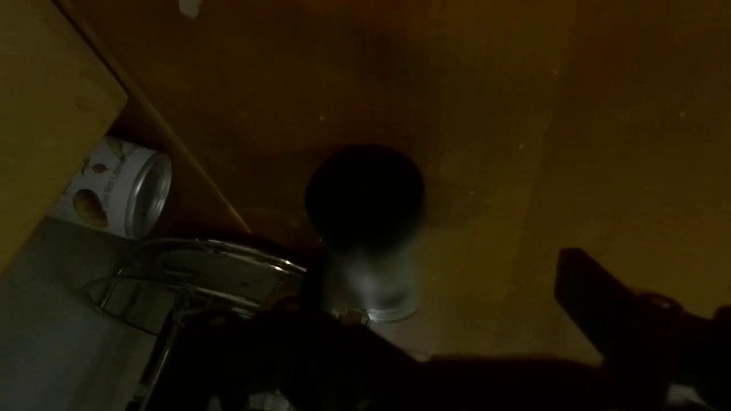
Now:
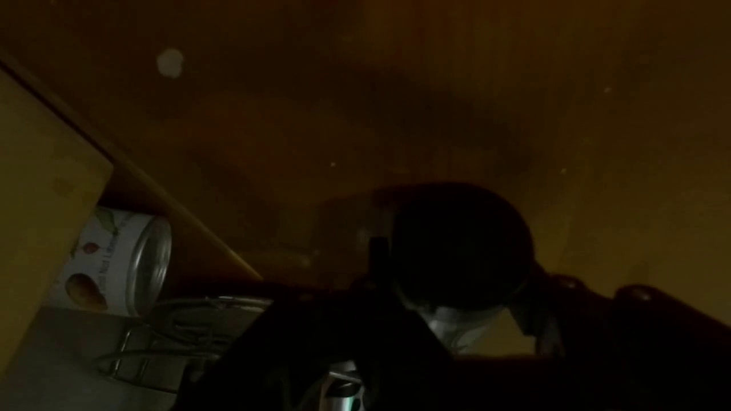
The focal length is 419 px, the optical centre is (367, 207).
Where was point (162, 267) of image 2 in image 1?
[161, 199]
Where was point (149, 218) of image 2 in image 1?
[153, 152]
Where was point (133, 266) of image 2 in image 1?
[135, 190]
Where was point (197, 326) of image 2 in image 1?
[185, 271]
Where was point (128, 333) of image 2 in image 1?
[119, 271]
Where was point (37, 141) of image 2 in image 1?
[66, 61]
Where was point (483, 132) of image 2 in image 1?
[452, 101]
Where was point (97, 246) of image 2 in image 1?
[105, 168]
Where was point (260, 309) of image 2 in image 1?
[245, 258]
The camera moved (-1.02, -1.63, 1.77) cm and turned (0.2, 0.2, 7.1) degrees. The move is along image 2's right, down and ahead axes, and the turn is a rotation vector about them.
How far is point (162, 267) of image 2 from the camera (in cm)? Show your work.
Same point in image 1: (161, 199)
Lens distortion: small
Without the rotation = (161, 199) rotated by (-0.2, -0.2, -7.1) degrees = (160, 226)
Parallax in y = 226 - 267 = -41 px
Pixels from centre = 226 - 207 = 19 px
Depth = (focal length · move down - pixels from centre · move ahead) / parallax = (419 · (-1.63) - 19 · 1.77) / (-41) = (-682.97 - 33.63) / (-41) = -716.6 / (-41) = 17.5 cm
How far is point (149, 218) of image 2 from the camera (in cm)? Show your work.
Same point in image 1: (153, 152)
Lens distortion: small
Without the rotation = (153, 152) rotated by (-0.2, -0.2, -7.1) degrees = (146, 180)
Parallax in y = 180 - 218 = -38 px
Pixels from centre = 180 - 207 = -27 px
Depth = (focal length · move down - pixels from centre · move ahead) / parallax = (419 · (-1.63) - (-27) · 1.77) / (-38) = (-682.97 - (-47.79)) / (-38) = -635.18 / (-38) = 16.7 cm
